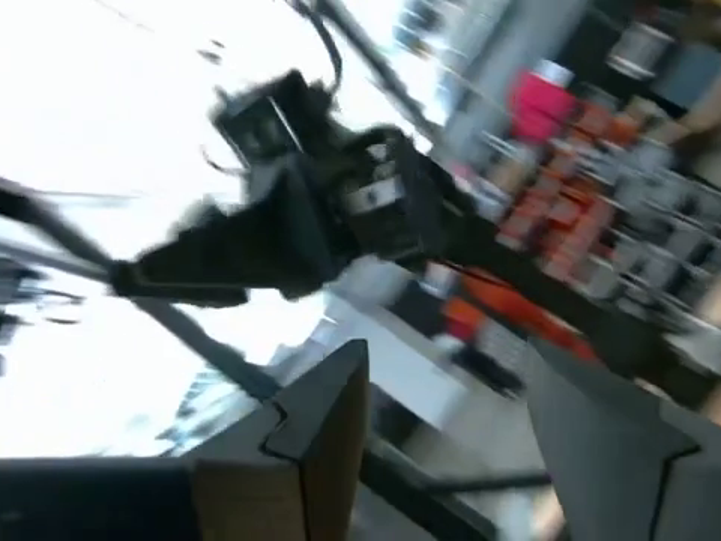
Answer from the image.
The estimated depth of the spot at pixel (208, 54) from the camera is 2.97 m.
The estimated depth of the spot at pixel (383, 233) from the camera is 0.23 m.
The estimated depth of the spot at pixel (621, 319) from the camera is 0.58 m.
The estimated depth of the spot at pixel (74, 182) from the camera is 2.68 m.
